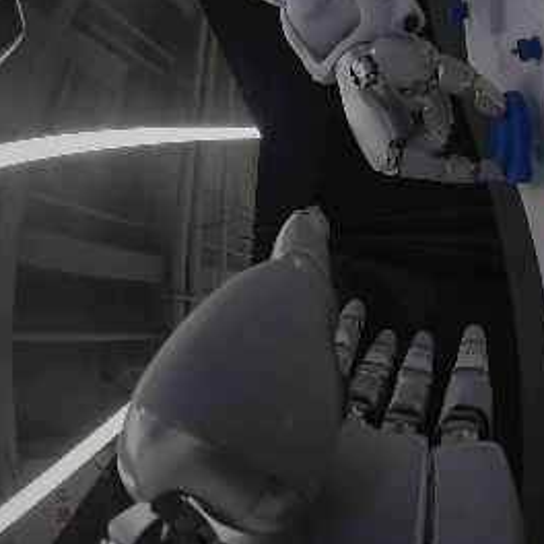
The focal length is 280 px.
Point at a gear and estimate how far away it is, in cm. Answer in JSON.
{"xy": [514, 139], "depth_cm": 18.2}
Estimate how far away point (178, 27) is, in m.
2.655
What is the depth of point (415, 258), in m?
0.946
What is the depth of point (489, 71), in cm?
25.2
